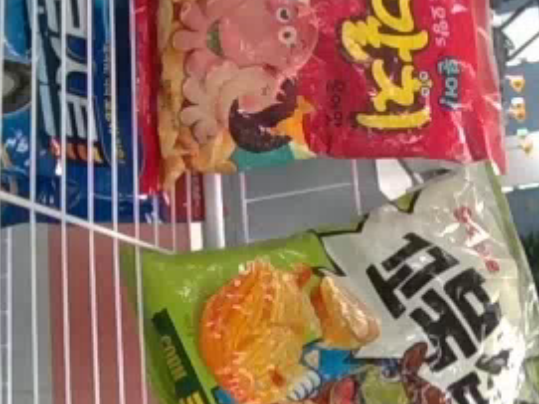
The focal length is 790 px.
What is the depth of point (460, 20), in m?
0.453
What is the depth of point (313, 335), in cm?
41.8
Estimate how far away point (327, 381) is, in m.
0.409
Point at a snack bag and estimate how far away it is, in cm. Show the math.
Location: (331, 42)
Opposite edges: (138, 47), (487, 30)
Size in pixels = sqrt((487 - 138)^2 + (47 - 30)^2) = 349 px
Real size: about 20.5 cm
Depth = focal length * real size / size in pixels = 790 * 20.5 / 349 = 46.4 cm
